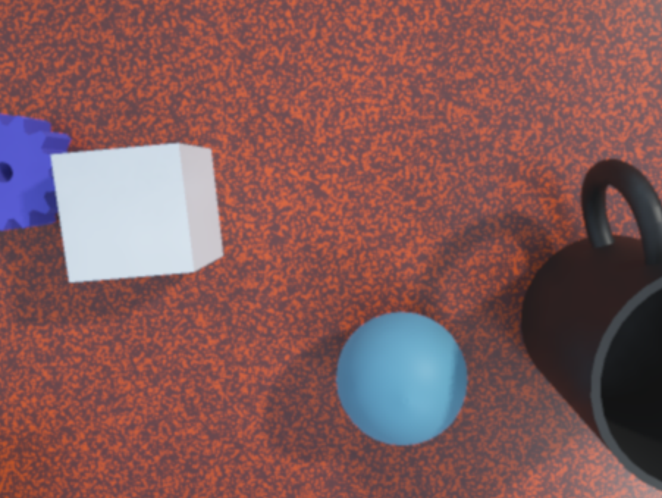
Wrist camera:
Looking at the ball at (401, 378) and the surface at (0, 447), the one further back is the surface at (0, 447).
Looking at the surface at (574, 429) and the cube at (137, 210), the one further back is the surface at (574, 429).
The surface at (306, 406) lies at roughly 30.4 centimetres from the camera.
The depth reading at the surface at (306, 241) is 29.5 centimetres.
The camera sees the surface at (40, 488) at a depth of 31.7 centimetres.
